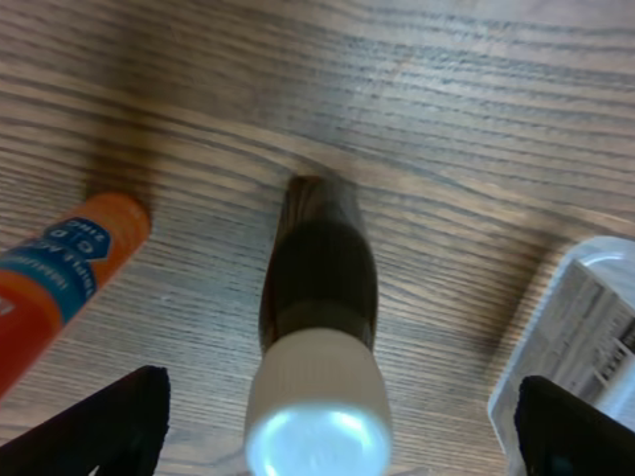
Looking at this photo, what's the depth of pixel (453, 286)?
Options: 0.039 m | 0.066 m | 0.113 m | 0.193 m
0.193 m
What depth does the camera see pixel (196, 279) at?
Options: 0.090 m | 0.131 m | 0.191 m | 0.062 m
0.191 m
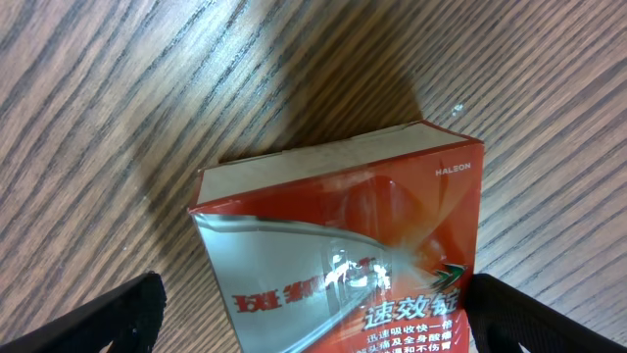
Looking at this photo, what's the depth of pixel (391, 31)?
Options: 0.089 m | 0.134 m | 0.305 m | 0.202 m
0.089 m
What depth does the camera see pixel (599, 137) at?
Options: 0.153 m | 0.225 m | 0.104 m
0.104 m
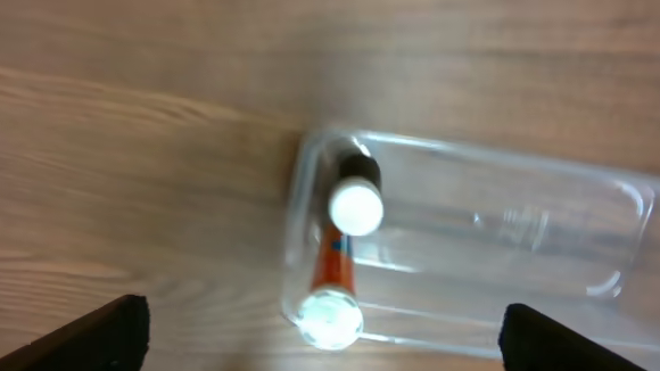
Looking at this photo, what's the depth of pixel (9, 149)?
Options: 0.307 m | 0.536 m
0.307 m
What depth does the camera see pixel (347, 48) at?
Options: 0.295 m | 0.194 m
0.295 m
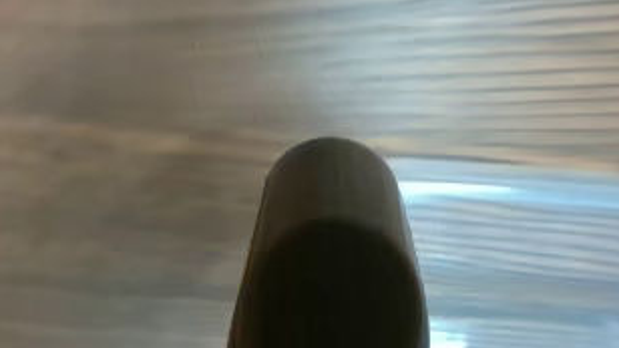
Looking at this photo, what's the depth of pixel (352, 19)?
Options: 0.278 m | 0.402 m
0.278 m
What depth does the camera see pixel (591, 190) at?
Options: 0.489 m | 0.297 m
0.297 m
